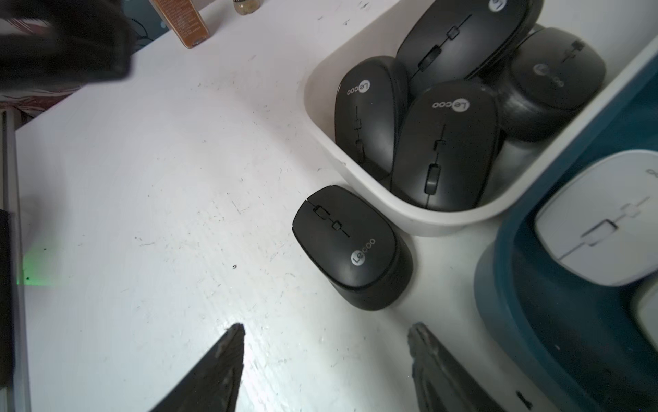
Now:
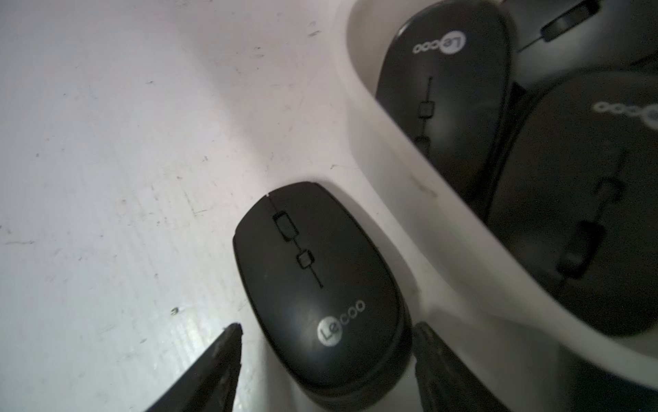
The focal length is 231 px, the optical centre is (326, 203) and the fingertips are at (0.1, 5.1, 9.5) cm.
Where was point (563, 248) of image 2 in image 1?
[425, 180]
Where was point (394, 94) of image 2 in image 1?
[343, 119]
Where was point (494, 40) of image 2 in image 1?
[384, 80]
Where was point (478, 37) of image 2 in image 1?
[376, 80]
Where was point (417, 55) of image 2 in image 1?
[349, 95]
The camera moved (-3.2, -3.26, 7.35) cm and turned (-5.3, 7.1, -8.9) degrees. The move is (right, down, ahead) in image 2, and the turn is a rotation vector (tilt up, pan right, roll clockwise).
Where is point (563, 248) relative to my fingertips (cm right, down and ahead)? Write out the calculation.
In image 1: (425, 180)
Lens distortion: small
Without the rotation = (425, 180) rotated by (5.3, -7.1, 8.9) degrees = (397, 173)
Parallax in x = 397 - 563 = -166 px
Pixels from centre = 397 - 326 = 71 px
Depth = (focal length × move right - pixels from centre × move ahead) / parallax = (231 × (-3.2) - 71 × 7.35) / (-166) = (-739.2 - 521.85) / (-166) = -1261.05 / (-166) = 7.6 cm
Right of the camera = (x - centre x) × depth / focal length = (563 - 326) × 7.6 / 231 = 7.8 cm
Down from the camera = (y - centre y) × depth / focal length = (248 - 203) × 7.6 / 231 = 1.5 cm
Offset = (right, down, depth) - fingertips = (7.8, 1.5, 7.6) - (0.1, 5.1, 9.5) = (7.7, -3.6, -1.9) cm
Between the fingers? no
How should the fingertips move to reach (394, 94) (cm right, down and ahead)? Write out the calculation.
In image 1: (343, 119)
Lens distortion: small
Without the rotation = (343, 119) rotated by (5.3, -7.1, 8.9) degrees = (329, 96)
Parallax in x = 329 - 394 = -65 px
Pixels from centre = 329 - 326 = 3 px
Depth = (focal length × move right - pixels from centre × move ahead) / parallax = (231 × (-3.2) - 3 × 7.35) / (-65) = (-739.2 - 22.05) / (-65) = -761.25 / (-65) = 11.7 cm
Right of the camera ≈ 3.4 cm
Down from the camera ≈ -5.1 cm
Offset = (right, down, depth) - fingertips = (3.4, -5.1, 11.7) - (0.1, 5.1, 9.5) = (3.3, -10.2, 2.2) cm
Between the fingers? no
